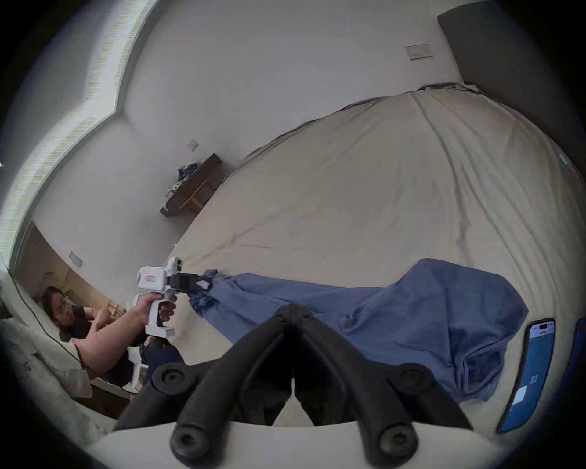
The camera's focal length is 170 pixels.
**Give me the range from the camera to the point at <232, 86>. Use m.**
0.999 m or so.

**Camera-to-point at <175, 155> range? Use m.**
It's roughly 1.777 m from the lens.

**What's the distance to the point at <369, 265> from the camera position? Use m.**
It's 0.257 m away.

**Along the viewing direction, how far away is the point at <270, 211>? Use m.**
Looks like 0.546 m.

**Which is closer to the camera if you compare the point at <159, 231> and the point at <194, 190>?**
That's the point at <194, 190>.

